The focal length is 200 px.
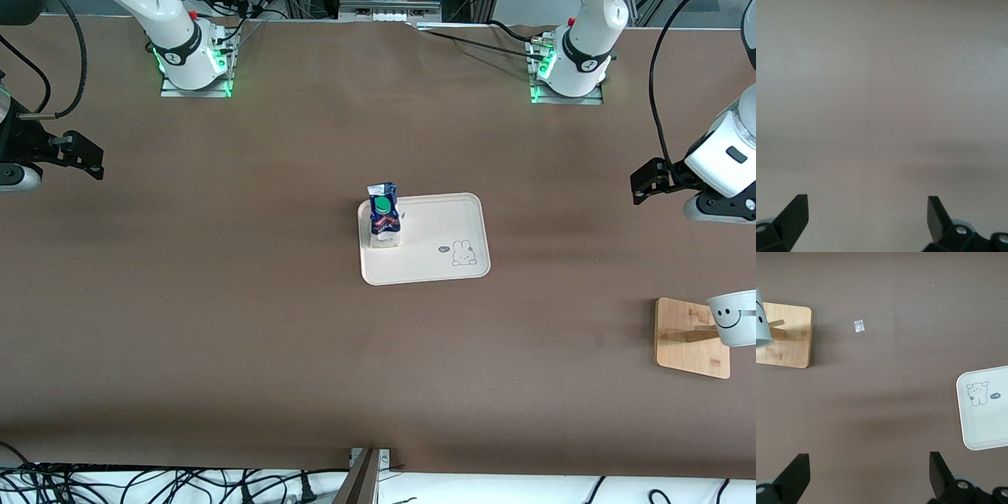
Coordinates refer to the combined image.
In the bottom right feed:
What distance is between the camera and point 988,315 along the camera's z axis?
0.52m

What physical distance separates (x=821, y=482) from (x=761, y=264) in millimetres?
615

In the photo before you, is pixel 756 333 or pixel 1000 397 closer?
pixel 756 333

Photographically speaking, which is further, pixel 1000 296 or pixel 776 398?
pixel 776 398

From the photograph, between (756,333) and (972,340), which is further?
(972,340)

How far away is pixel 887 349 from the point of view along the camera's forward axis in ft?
1.76

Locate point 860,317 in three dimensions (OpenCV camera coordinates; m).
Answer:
(-0.057, -0.157, 0.530)

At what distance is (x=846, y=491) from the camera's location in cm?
58.5

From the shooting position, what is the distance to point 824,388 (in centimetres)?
55.5

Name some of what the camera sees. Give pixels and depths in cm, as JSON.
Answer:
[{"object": "small pale scrap", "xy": [859, 326], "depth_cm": 53.3}, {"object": "tray", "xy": [1000, 420], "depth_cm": 54.3}]

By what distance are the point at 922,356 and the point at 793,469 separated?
0.46 meters

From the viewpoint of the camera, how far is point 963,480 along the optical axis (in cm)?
10.7

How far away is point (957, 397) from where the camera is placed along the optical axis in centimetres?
53.9

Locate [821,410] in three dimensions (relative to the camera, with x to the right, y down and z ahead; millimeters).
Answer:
(-167, 89, 562)

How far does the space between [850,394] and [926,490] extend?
0.35 metres

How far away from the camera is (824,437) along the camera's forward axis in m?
0.57

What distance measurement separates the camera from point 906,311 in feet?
1.72

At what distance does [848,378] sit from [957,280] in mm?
376
